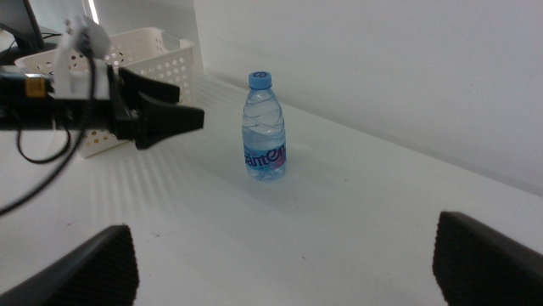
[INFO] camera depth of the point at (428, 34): 58.2 centimetres.
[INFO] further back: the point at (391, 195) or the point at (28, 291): The point at (391, 195).
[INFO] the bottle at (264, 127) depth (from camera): 54.3 centimetres.
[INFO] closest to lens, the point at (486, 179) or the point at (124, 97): The point at (124, 97).
